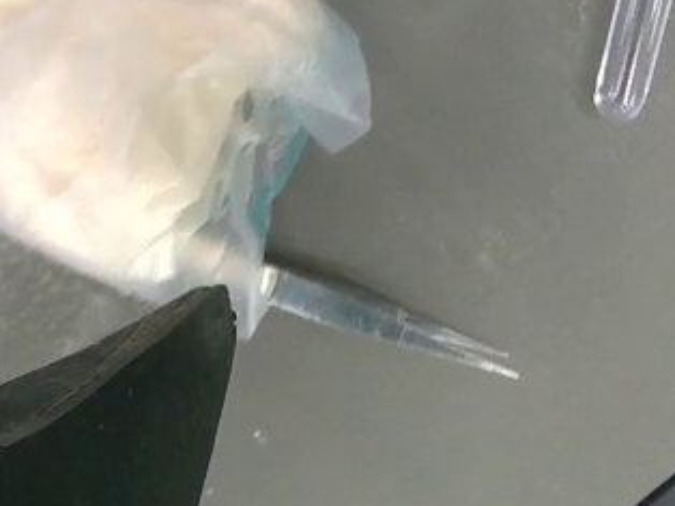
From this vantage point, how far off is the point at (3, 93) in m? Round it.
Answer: 0.17 m
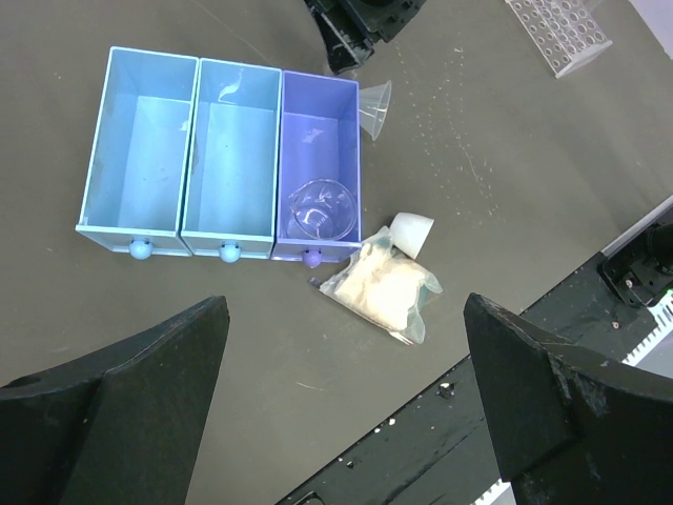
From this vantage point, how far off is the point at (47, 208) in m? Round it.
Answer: 0.38 m
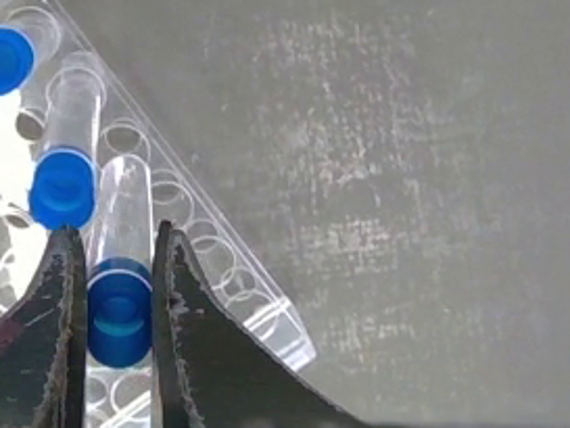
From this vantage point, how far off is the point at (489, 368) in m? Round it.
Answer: 0.28 m
